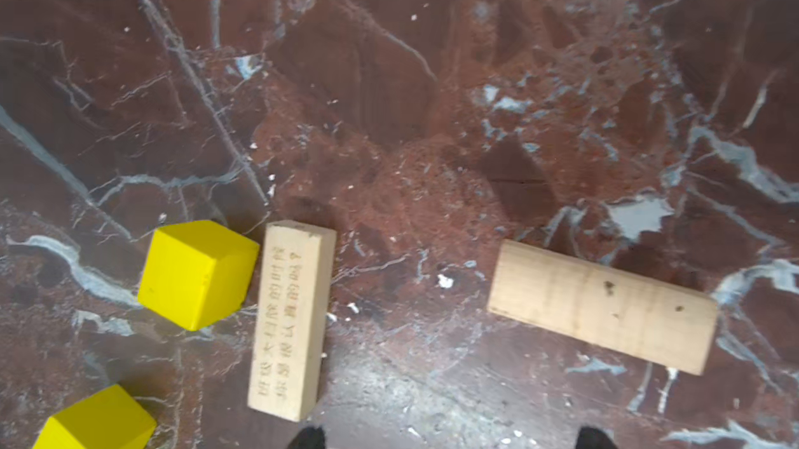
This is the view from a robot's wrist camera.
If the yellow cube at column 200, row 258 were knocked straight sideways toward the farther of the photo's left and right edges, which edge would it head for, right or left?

right

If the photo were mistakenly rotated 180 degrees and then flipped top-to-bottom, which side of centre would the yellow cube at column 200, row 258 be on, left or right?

right

